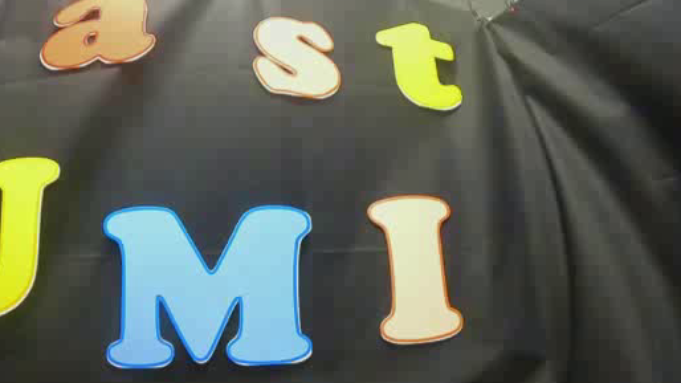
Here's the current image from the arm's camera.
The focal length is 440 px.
Between the surface at 361,40 and the surface at 16,97, the more distant from the lens is the surface at 361,40.
From where the picture was taken, the surface at 69,74 is about 64 centimeters away.
Along the camera's viewing axis, the surface at 456,274 is 77 centimeters out.
Weighing the surface at 97,118 against the surface at 492,285 for camera distance, the nearer is the surface at 97,118.
In camera coordinates, the surface at 166,4 has a depth of 74 centimeters.
